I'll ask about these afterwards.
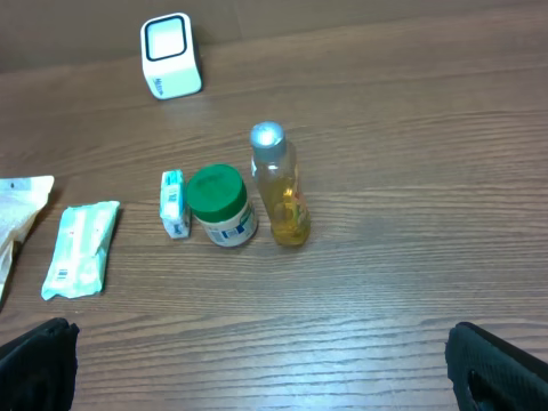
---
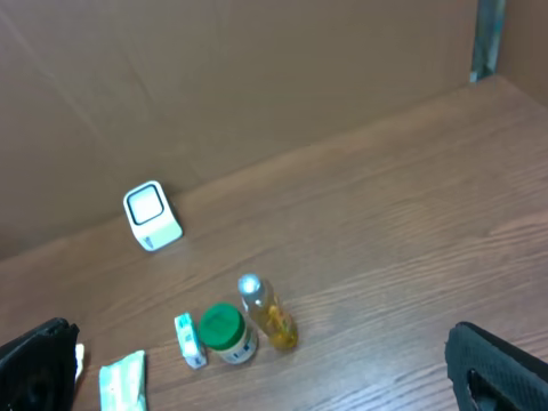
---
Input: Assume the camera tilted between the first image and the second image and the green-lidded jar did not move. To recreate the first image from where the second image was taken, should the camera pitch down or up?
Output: down
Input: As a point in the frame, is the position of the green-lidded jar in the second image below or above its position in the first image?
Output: below
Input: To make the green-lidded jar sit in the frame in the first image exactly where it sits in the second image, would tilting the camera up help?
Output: yes
